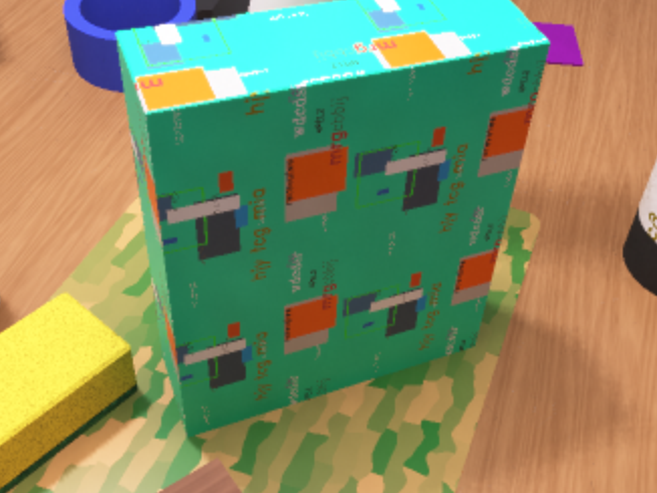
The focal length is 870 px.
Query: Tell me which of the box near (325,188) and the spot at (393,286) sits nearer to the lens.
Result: The box near (325,188).
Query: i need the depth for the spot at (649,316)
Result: Approximately 549 millimeters.
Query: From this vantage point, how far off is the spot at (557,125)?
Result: Approximately 682 millimeters.
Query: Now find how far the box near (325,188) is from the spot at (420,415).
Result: Approximately 172 millimeters.
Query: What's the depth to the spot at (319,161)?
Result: Approximately 370 millimeters.
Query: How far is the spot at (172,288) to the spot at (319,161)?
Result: Approximately 87 millimeters.
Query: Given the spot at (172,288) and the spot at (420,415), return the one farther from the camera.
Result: The spot at (420,415).
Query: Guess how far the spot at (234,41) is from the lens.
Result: Approximately 356 millimeters.
